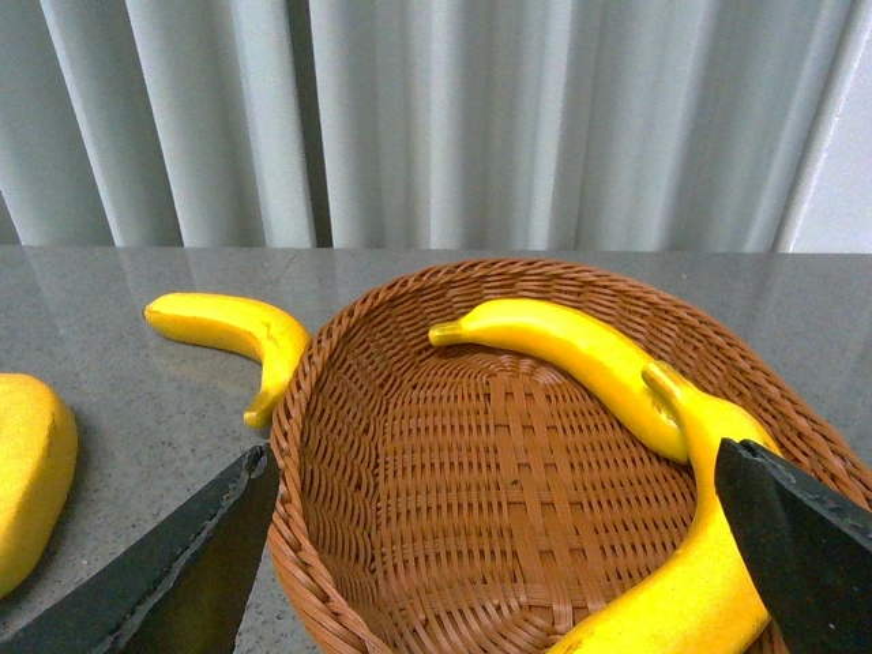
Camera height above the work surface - 0.228 m
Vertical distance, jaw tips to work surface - 0.159 m
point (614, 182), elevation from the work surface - 0.072 m
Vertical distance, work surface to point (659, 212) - 0.042 m
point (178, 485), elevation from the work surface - 0.000 m
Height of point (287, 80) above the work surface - 0.179 m
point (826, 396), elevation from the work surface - 0.000 m
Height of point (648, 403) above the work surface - 0.045 m
